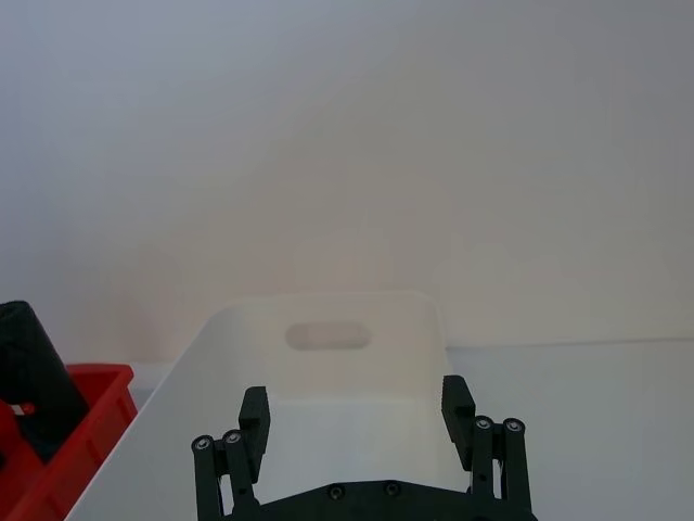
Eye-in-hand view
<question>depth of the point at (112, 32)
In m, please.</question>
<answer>0.348 m</answer>
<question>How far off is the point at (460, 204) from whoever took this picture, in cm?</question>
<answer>38.9 cm</answer>
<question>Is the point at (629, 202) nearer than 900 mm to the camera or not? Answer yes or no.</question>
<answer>Yes</answer>
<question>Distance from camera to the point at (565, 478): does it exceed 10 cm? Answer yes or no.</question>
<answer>Yes</answer>
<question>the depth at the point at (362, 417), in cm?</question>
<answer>39.7 cm</answer>
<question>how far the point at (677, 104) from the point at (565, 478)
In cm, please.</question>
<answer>30.1 cm</answer>
